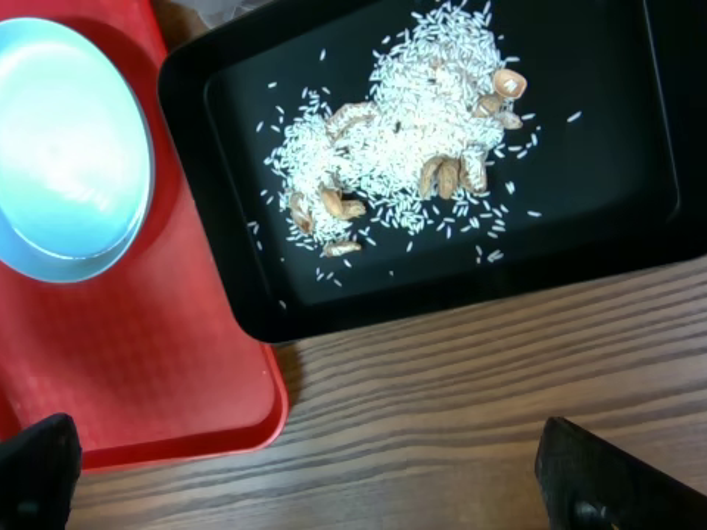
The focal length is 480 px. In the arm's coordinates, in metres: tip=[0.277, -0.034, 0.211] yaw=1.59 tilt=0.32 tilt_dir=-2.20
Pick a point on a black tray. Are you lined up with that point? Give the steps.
Black tray: pixel (628, 175)
Going straight down, the gripper lands at: (399, 241)
Offset right in the image ≈ 0.122 m
Offset up in the image ≈ 0.044 m
Image right, in the arm's axes = (cos(yaw), sin(yaw)) = (cos(1.59), sin(1.59)) = (-0.019, 1.000)
Image up, in the arm's axes = (-sin(yaw), cos(yaw)) = (-1.000, -0.019)
Move = offset right · image right + offset up · image up = 0.122 · (-0.019, 1.000) + 0.044 · (-1.000, -0.019) = (-0.046, 0.121) m
Goal = tip + move = (0.277, -0.034) + (-0.046, 0.121) = (0.231, 0.087) m
Length of the move = √((-0.046)² + 0.121²) = 0.129 m
Lined up (within 0.02 m)? 0.129 ≥ 0.02, so no
